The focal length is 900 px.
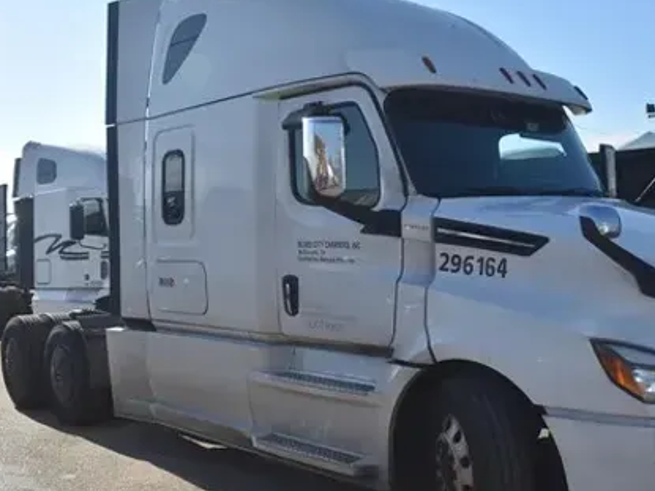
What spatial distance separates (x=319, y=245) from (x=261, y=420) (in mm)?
1256

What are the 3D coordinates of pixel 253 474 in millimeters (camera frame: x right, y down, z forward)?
(-530, 1650, 6559)

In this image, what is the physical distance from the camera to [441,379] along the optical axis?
4.78m

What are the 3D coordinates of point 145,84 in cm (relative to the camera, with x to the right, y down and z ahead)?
(-144, -128, 726)

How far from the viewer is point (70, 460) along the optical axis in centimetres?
722

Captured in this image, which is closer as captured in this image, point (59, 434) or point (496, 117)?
point (496, 117)

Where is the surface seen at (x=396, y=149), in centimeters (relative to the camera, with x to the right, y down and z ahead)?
(40, -55, 509)

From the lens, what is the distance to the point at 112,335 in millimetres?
7538

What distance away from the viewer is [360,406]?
5.09 metres

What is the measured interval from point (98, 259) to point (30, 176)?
3.35 meters

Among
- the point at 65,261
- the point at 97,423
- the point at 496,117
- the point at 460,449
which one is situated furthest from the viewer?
the point at 65,261

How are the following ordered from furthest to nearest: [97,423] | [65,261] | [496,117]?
[65,261] → [97,423] → [496,117]

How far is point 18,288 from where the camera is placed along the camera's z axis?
18.3 metres

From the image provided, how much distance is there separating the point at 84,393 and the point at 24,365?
4.68ft

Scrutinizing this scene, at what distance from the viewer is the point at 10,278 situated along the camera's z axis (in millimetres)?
22735

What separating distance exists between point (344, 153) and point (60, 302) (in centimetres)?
1078

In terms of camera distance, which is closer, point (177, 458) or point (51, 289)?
point (177, 458)

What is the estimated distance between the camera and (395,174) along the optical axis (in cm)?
505

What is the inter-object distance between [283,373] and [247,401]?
0.43m

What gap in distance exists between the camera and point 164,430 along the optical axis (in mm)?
8225

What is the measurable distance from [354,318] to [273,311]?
768 millimetres

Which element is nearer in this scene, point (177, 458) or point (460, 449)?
point (460, 449)

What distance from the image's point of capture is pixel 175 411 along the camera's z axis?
674 cm
